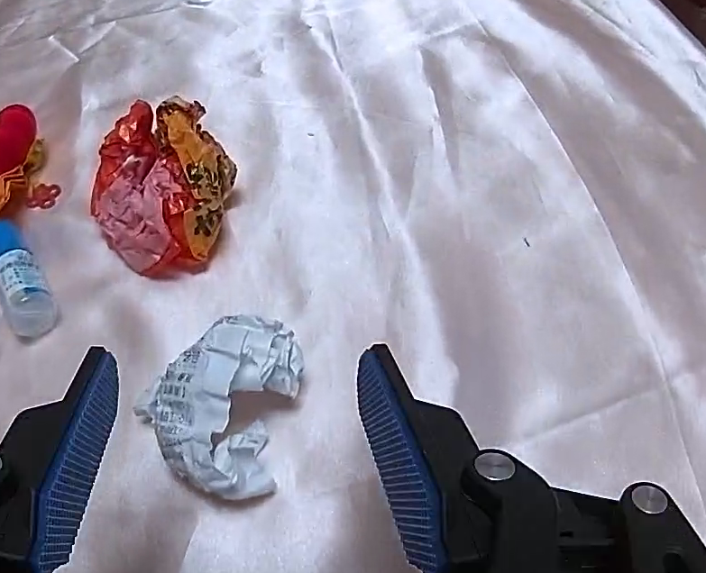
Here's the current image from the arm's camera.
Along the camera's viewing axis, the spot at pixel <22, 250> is 18.7 cm out.
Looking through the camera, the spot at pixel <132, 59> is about 27.8 cm away.
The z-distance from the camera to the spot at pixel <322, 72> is 26.4 cm.
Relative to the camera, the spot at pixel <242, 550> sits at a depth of 14.4 cm.
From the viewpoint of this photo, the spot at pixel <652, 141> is 23.6 cm away.
